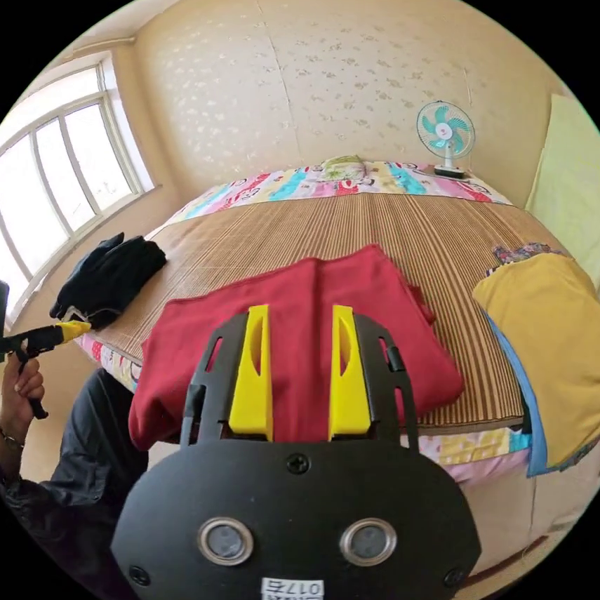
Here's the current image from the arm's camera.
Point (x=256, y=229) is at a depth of 63.4 cm.
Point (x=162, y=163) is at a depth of 133.7 cm.
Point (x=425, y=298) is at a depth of 30.5 cm.
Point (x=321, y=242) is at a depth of 48.8 cm.
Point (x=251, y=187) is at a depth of 115.7 cm.
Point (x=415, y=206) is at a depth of 56.8 cm.
